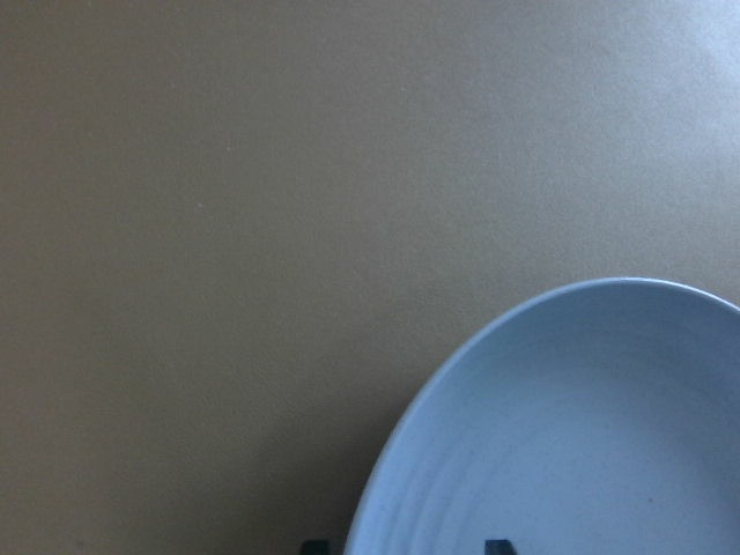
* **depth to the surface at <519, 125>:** 21.7 cm
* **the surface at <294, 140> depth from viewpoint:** 18.7 cm
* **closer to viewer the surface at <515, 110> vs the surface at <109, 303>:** the surface at <109, 303>
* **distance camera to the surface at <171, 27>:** 18.2 cm
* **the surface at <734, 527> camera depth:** 19.2 cm
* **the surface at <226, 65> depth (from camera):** 18.5 cm
